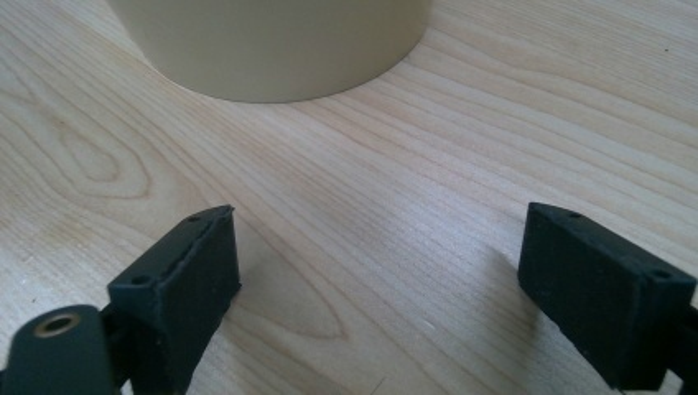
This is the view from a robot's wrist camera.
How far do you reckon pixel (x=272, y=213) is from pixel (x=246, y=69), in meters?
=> 0.049m
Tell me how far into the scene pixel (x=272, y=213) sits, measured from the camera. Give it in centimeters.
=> 11.1cm
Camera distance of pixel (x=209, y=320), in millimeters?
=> 73mm
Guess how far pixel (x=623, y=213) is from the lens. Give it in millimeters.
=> 110mm
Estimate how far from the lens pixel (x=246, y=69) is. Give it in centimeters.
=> 11.9cm
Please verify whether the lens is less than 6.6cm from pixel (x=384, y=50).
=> no
